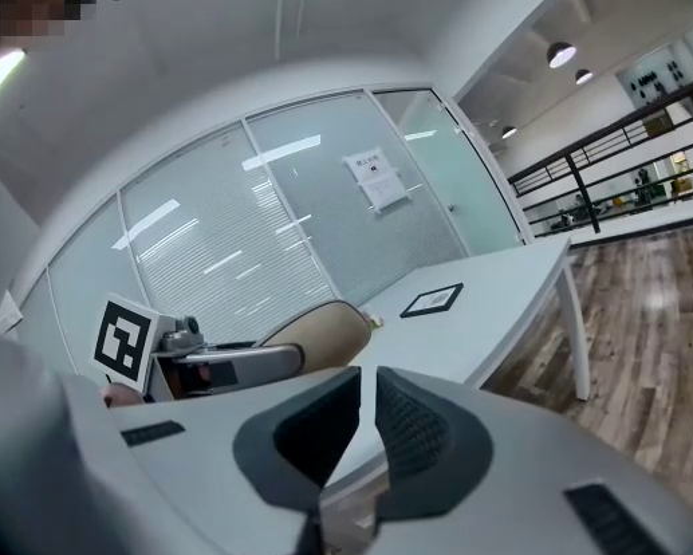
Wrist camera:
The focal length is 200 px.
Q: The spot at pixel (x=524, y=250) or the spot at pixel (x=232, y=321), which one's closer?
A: spot at pixel (x=524, y=250)
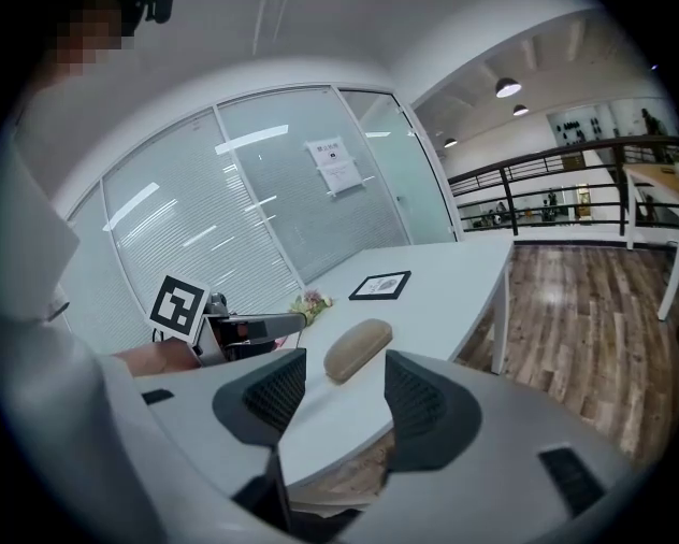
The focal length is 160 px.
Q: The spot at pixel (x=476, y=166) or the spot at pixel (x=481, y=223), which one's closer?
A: spot at pixel (x=481, y=223)
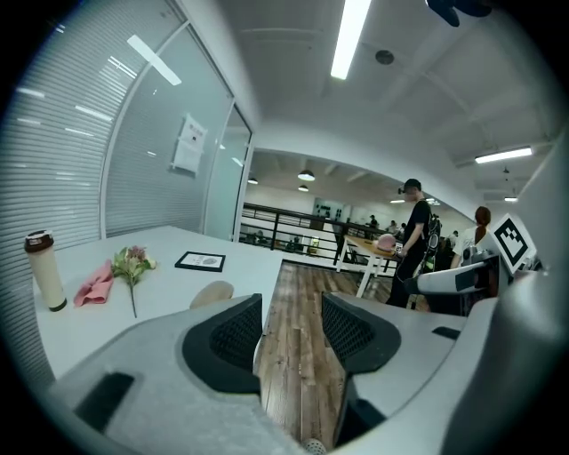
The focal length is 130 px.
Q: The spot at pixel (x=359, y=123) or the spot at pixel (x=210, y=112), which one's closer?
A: spot at pixel (x=210, y=112)
